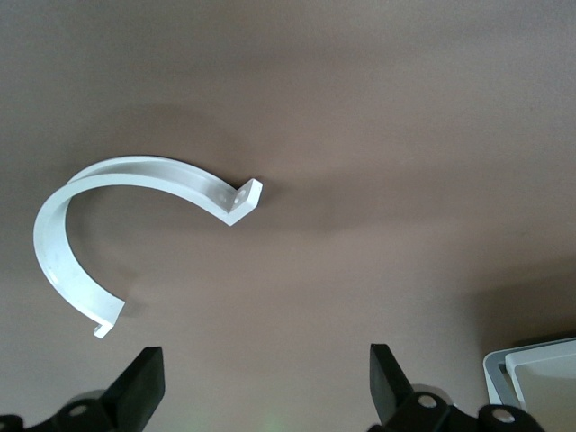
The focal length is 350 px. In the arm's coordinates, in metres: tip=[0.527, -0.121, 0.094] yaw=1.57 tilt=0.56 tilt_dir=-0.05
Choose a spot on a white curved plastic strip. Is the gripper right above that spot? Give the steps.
White curved plastic strip: pixel (64, 234)
Where the gripper would land: (279, 221)
Error right in the picture ≈ -0.158 m
Error up in the picture ≈ -0.011 m
Picture right, in the arm's axes = (cos(yaw), sin(yaw)) = (cos(1.57), sin(1.57)) = (0.001, 1.000)
Picture up, in the arm's axes = (-sin(yaw), cos(yaw)) = (-1.000, 0.001)
Move = error right * picture right + error up * picture up = -0.158 * (0.001, 1.000) + (-0.011) * (-1.000, 0.001) = (0.011, -0.158) m
Target = tip + move = (0.527, -0.121) + (0.011, -0.158) = (0.538, -0.279) m
Length of the move = sqrt(0.011^2 + (-0.158)^2) = 0.158 m
Lined up (within 0.02 m)? 0.158 >= 0.02, so no
